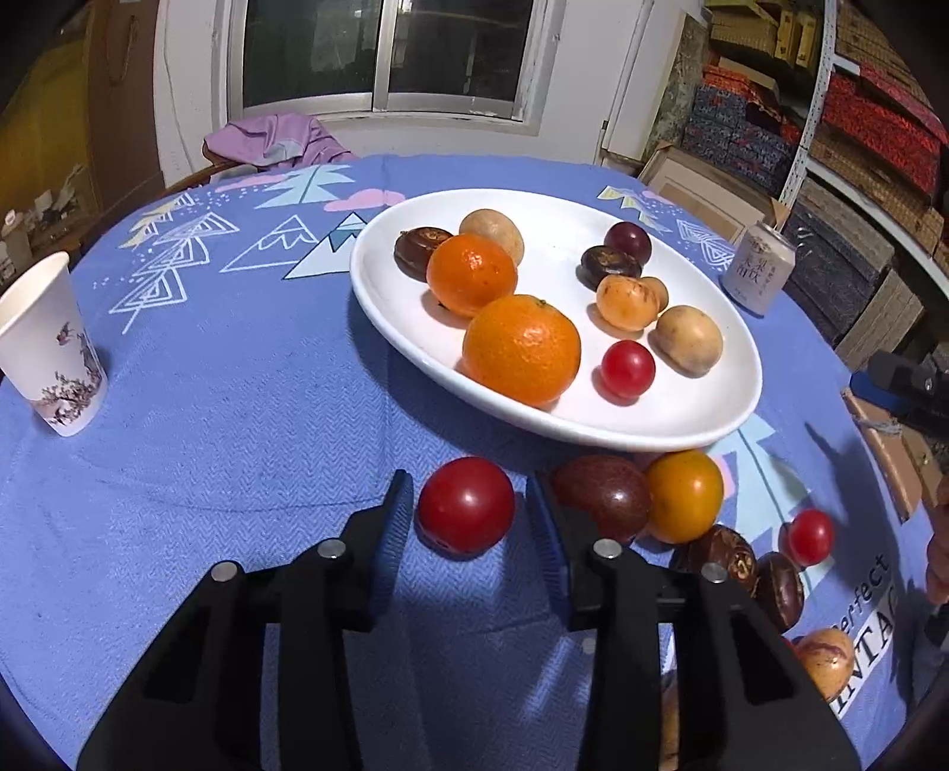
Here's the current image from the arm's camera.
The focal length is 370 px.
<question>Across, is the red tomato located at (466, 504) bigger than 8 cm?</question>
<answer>No.</answer>
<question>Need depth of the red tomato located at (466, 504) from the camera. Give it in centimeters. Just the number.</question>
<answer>10.4</answer>
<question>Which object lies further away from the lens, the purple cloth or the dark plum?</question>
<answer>purple cloth</answer>
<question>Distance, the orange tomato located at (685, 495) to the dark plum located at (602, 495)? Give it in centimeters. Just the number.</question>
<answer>3.7</answer>
